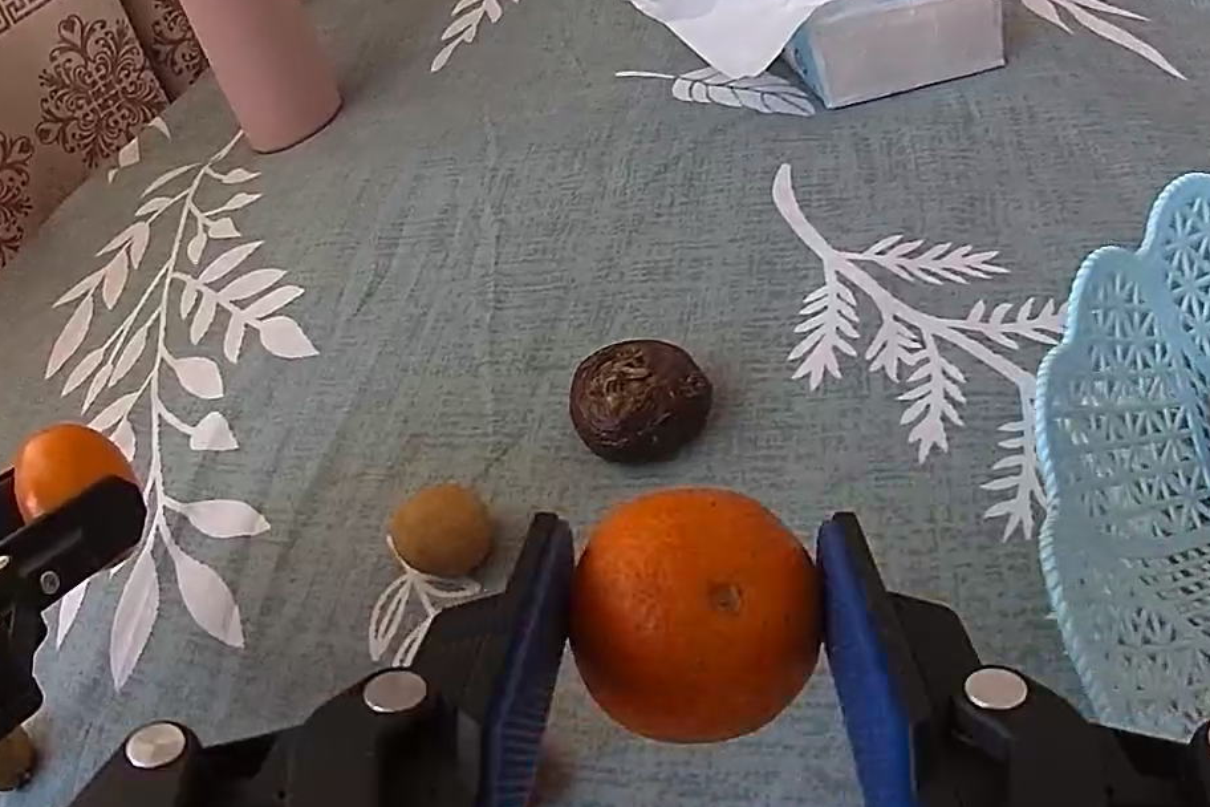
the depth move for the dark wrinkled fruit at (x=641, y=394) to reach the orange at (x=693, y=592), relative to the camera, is closer
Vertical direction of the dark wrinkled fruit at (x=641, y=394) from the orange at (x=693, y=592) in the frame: up
